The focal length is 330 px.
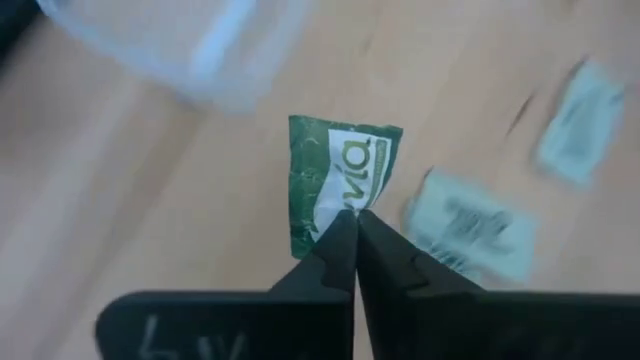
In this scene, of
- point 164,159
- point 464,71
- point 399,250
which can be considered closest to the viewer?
point 399,250

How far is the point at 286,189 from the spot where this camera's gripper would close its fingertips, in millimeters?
56

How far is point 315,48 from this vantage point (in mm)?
169

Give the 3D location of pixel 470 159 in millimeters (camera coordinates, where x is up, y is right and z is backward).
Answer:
(10, 80, -168)

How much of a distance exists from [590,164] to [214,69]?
0.676ft

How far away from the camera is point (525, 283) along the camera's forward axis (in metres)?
0.16

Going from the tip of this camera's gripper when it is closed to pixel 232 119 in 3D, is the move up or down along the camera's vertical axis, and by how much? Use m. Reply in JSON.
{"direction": "up", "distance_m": 0.048}

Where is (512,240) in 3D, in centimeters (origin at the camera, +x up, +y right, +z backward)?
(-3.2, 10.0, -16.4)

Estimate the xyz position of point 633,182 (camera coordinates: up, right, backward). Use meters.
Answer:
(-0.002, 0.172, -0.175)

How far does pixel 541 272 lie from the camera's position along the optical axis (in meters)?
0.16

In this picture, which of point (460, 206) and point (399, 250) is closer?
point (399, 250)

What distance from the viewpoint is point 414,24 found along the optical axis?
0.577 feet

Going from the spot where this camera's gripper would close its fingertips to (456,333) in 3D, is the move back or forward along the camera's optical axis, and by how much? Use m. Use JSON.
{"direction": "back", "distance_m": 0.069}

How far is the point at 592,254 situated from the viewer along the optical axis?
168mm

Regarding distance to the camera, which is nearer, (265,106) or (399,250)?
(399,250)

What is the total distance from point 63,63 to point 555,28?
0.26m

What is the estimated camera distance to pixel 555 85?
0.18 m

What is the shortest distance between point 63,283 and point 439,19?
0.749 ft

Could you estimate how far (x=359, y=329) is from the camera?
15.2cm

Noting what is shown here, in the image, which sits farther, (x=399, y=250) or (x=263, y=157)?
(x=263, y=157)

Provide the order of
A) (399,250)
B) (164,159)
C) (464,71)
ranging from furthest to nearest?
(464,71) > (164,159) > (399,250)

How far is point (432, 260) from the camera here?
0.235ft

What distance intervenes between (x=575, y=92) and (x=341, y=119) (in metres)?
0.13

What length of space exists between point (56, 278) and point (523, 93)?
0.25 m

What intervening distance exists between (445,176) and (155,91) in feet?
0.50

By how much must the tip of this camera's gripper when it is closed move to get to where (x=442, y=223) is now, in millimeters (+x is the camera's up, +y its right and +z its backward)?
(-4, 52, -52)

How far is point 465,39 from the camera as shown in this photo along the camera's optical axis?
0.18 meters
